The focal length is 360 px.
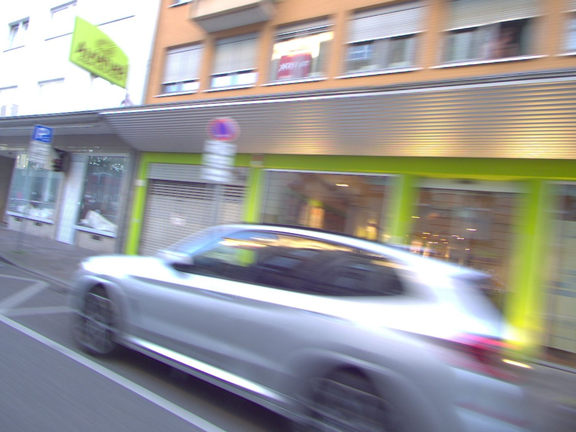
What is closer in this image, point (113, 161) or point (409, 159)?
point (409, 159)

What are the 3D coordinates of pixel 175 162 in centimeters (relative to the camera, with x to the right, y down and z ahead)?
(-330, -150, 1027)

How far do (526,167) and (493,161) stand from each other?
51 centimetres

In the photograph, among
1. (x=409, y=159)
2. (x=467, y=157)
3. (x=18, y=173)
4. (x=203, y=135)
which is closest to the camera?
(x=467, y=157)

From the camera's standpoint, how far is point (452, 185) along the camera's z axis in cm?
705

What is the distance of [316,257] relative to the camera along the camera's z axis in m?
4.21

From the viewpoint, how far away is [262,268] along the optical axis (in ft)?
9.87

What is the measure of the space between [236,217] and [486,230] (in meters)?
7.44

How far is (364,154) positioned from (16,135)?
1502 centimetres

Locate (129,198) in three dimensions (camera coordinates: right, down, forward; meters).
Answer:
(-4.94, -0.51, 10.81)

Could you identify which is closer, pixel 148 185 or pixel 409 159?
pixel 409 159

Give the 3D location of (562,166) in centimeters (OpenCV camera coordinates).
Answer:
(448, -78, 608)

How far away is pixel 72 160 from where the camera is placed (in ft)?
41.8

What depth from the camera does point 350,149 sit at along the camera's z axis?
7361mm

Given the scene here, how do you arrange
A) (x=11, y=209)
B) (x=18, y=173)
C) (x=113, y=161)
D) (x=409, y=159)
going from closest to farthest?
(x=409, y=159)
(x=113, y=161)
(x=18, y=173)
(x=11, y=209)

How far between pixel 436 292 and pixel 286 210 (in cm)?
701

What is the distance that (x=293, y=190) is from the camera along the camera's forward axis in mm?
9682

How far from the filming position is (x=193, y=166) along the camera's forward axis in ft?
32.4

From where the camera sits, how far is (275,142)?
7957 mm

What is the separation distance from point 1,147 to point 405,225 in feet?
57.9

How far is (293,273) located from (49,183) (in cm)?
1710

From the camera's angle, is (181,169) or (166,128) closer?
(166,128)

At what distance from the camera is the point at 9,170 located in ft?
58.5
